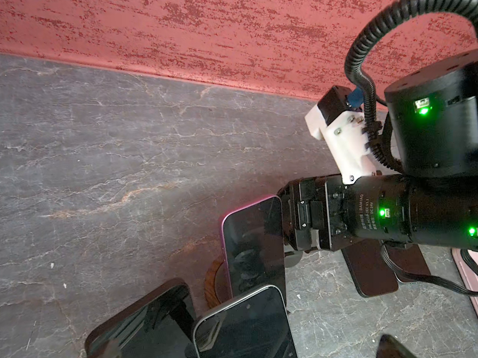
- Pretend the robot grabs the glossy black slab at 147,345 and brings it to the pink-rimmed phone at 254,246. Does the gripper carry it left or right in the frame?
= right
- The glossy black slab at 147,345 is the goal: which vertical direction on screen gets the pink-rimmed phone at 254,246 there?
= down
